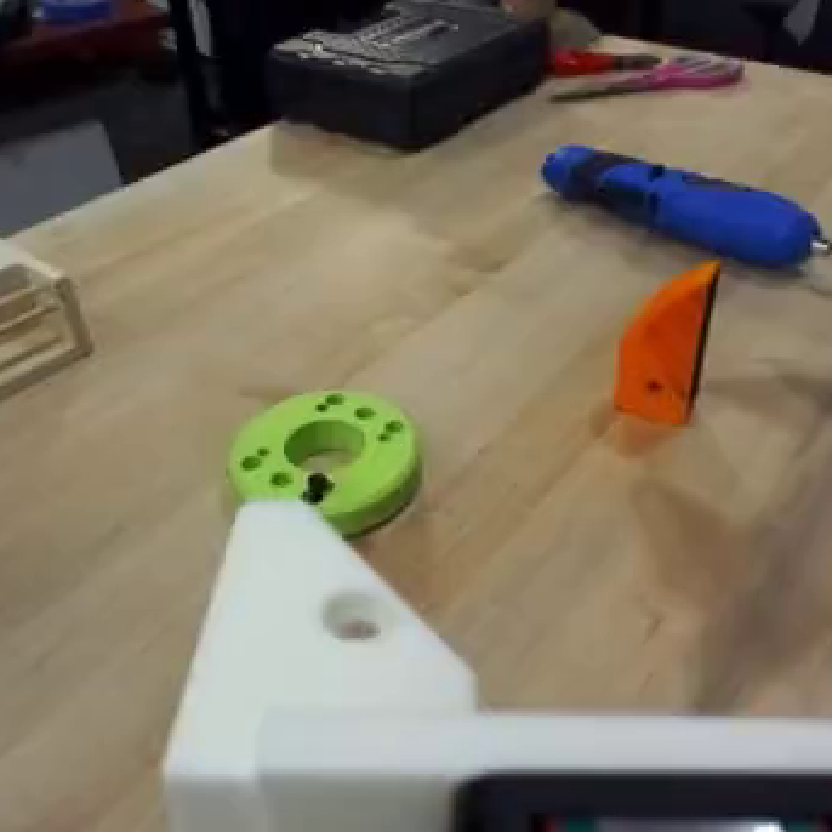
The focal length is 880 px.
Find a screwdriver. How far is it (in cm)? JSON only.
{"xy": [738, 221], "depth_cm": 56.2}
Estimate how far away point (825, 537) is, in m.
0.394
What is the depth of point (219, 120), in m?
2.890
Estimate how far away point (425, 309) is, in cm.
54.8
